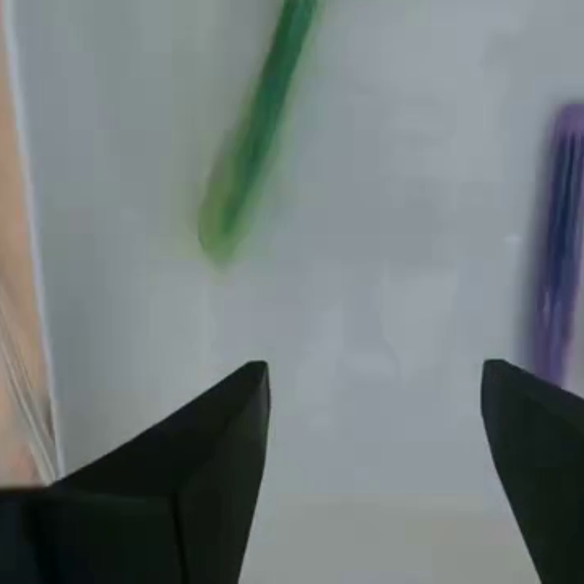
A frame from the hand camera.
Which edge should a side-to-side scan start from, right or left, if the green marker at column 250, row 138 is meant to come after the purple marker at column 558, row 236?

Right.

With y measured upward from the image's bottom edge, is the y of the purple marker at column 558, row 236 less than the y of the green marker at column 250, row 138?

Yes.

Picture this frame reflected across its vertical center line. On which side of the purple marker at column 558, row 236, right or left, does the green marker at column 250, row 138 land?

Right.

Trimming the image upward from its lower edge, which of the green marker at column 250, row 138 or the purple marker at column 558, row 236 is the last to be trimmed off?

The green marker.

